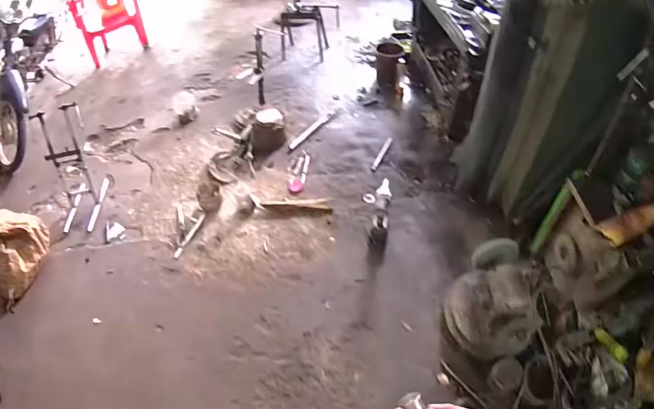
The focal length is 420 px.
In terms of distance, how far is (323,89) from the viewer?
2451 millimetres

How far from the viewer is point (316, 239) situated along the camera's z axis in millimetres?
1753

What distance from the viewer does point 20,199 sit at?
208.0 cm

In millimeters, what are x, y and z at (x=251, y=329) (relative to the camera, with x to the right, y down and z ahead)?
(-280, 457, 1500)

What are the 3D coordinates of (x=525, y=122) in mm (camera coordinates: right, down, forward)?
(743, -336, 1469)

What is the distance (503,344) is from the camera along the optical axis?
128.7cm

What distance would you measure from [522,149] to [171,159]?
1.70 meters

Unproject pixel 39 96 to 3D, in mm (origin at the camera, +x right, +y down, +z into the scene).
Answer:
(-2192, -931, 2642)

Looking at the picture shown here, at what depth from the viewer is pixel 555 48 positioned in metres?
1.20

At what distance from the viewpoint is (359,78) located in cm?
248.4

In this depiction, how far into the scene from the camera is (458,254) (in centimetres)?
168.6

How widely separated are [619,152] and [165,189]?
6.465 ft

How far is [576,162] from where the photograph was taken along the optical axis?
150.9 centimetres

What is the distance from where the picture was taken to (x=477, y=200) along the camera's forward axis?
74.39 inches
